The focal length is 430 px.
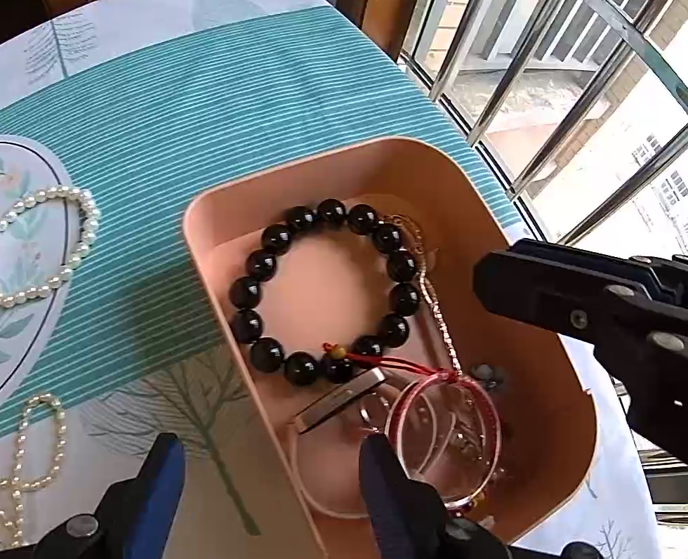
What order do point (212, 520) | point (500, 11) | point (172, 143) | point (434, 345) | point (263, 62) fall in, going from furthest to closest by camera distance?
point (500, 11) > point (263, 62) > point (172, 143) > point (434, 345) > point (212, 520)

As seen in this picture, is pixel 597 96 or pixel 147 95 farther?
pixel 597 96

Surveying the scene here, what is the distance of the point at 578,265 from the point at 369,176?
0.400ft

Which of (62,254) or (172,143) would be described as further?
(172,143)

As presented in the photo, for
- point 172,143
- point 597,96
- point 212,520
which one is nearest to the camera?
point 212,520

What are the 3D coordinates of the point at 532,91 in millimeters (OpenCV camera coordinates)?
(702, -688, 1359)

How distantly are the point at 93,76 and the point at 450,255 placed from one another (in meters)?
0.263

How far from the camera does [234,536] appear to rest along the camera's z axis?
0.157m

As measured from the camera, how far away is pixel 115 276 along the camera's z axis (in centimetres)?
19.2

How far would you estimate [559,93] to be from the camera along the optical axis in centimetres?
143.4

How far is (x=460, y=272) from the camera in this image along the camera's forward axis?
21.9 cm

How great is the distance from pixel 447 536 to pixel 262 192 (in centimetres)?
15.3

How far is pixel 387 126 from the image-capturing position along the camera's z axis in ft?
0.856

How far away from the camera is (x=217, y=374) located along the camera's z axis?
0.184m

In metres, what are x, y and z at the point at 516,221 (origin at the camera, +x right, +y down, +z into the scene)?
(0.107, -0.038, 0.251)

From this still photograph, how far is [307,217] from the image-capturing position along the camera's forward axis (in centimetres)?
20.6

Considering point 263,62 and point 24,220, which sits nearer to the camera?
point 24,220

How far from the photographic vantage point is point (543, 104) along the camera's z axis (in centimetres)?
137.0

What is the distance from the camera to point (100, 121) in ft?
0.751

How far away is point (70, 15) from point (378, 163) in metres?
0.313

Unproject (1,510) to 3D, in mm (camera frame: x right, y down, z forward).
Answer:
(-159, 106, 133)

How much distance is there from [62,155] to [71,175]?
2.0 centimetres

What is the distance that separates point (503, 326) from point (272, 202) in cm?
12.6
